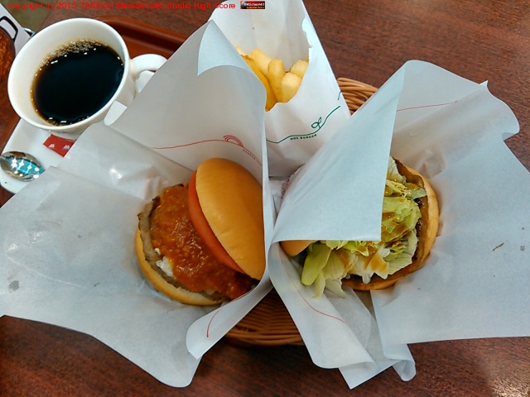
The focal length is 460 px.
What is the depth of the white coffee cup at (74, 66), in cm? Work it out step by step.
Opposite edges: (23, 46), (128, 106)
True span ~ 9.0 cm
Span in pixels = sqrt((128 - 23)**2 + (106 - 46)**2) = 121 px
Depth = focal length * true span / span in pixels = 460 * 9.0 / 121 = 34.2 cm
